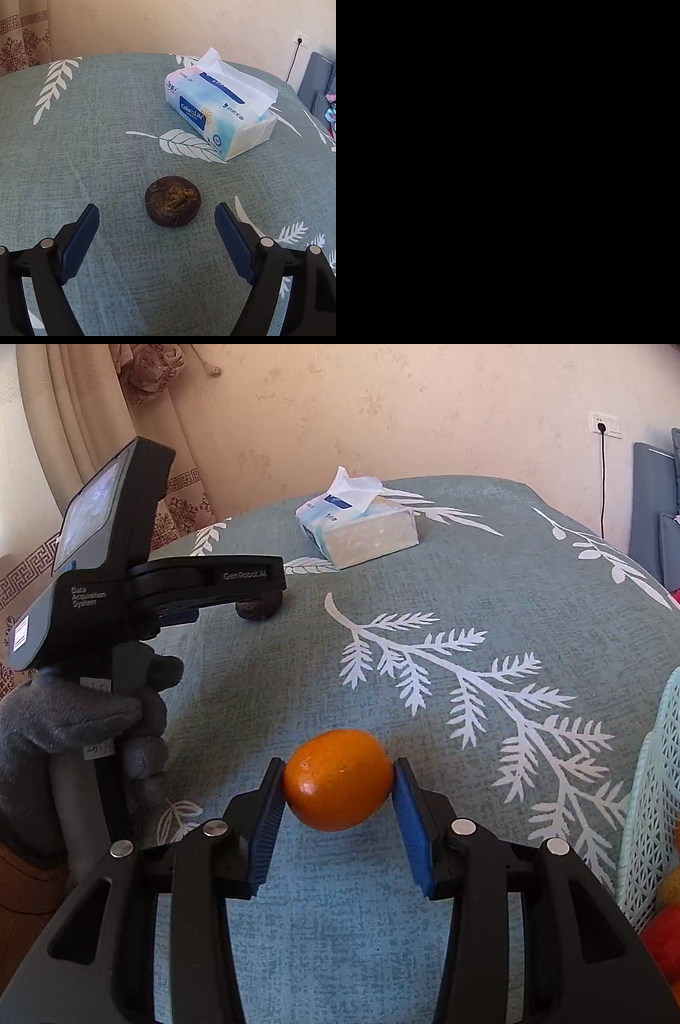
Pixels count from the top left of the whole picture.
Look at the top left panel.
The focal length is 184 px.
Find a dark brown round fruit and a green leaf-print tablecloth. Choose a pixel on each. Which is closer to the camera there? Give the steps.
Dark brown round fruit: pixel (172, 201), depth ≈ 12.8 cm
Green leaf-print tablecloth: pixel (39, 168), depth ≈ 15.8 cm
Compare the depths: 12.8 < 15.8
Closer to the camera: dark brown round fruit
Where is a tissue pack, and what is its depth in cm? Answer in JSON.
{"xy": [219, 117], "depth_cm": 16.8}
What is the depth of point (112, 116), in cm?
21.8
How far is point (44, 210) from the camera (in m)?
0.132
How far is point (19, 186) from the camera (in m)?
0.142
